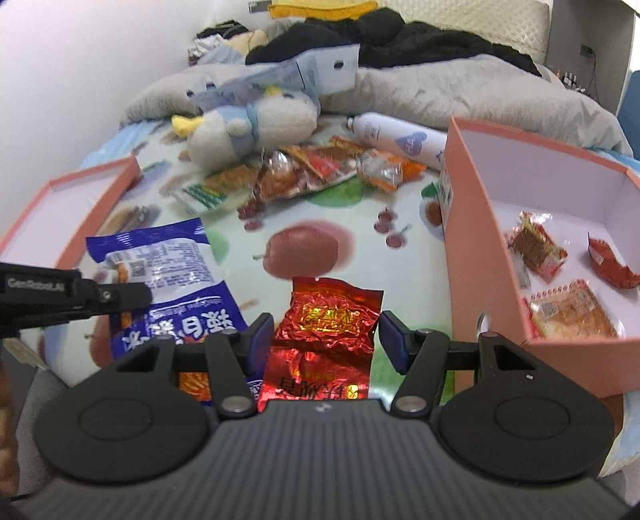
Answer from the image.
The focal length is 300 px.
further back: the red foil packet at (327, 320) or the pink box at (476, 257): The pink box
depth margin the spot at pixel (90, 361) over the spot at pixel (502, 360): 152 millimeters
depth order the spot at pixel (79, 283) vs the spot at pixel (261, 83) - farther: The spot at pixel (261, 83)
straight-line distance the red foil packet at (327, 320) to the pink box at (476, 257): 142 millimeters
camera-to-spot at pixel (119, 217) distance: 391 millimeters
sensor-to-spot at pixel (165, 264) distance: 207 millimeters
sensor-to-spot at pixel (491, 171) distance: 353 millimeters
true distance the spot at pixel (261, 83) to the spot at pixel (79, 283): 434 millimeters
